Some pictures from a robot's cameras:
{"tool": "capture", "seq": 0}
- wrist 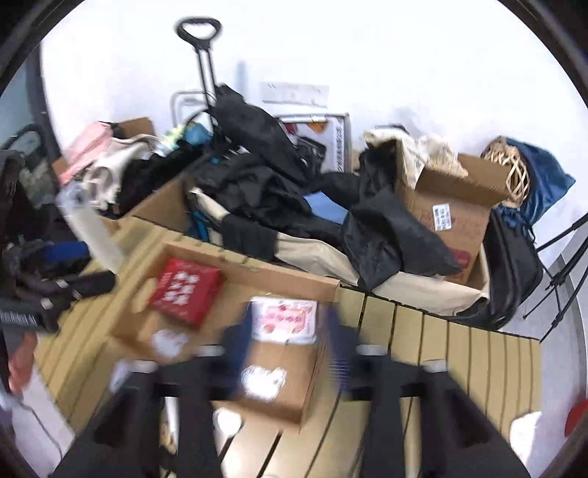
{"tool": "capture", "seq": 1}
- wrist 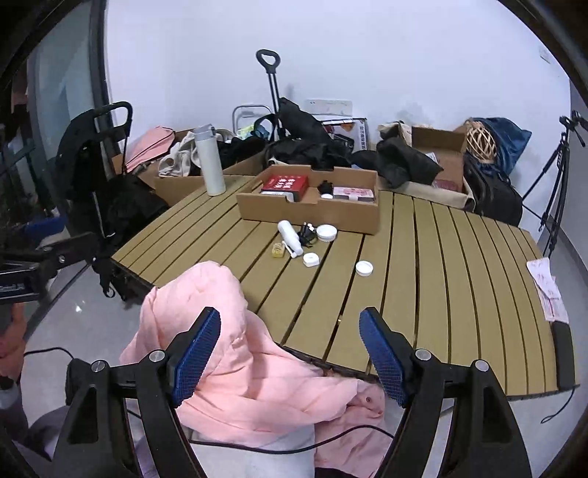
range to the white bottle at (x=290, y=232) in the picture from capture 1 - 17 inches
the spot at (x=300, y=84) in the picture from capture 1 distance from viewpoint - 38 inches
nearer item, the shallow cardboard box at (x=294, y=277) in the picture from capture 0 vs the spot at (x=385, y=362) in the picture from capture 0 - the spot at (x=385, y=362) in the picture from capture 0
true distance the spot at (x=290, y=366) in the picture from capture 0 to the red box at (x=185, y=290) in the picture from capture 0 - 8 inches
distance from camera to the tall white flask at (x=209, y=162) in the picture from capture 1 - 24 inches
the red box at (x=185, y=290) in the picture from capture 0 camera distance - 14 inches
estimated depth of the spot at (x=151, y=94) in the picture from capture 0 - 31 inches
